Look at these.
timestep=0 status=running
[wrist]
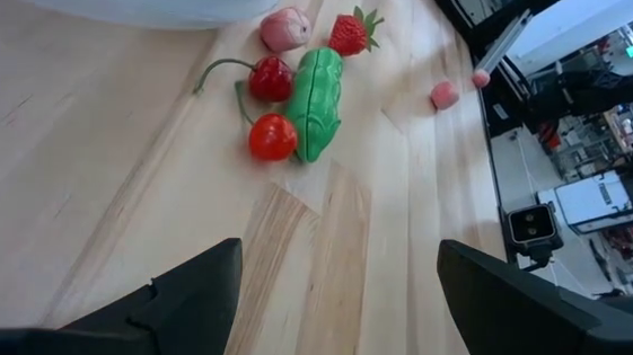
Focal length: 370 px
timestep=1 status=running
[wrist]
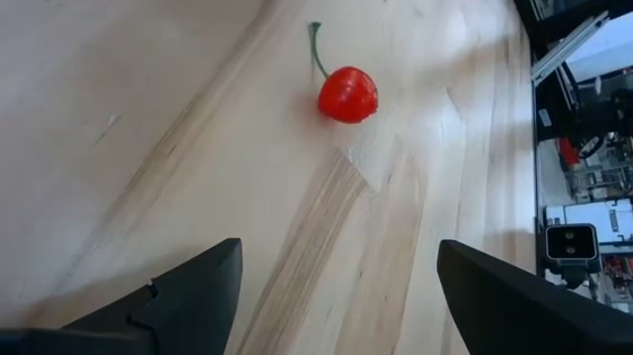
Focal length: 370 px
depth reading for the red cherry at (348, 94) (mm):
157
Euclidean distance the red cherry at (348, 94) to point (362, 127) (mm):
42
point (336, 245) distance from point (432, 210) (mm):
100
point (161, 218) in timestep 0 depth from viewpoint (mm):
149
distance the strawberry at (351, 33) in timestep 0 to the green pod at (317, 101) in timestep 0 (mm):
108
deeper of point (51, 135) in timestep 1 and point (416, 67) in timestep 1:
point (416, 67) in timestep 1
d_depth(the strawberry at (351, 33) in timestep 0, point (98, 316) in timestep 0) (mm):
233
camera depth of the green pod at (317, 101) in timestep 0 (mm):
215
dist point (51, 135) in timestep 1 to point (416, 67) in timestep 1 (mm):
238
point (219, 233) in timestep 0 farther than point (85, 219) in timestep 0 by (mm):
36
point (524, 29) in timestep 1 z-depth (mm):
626
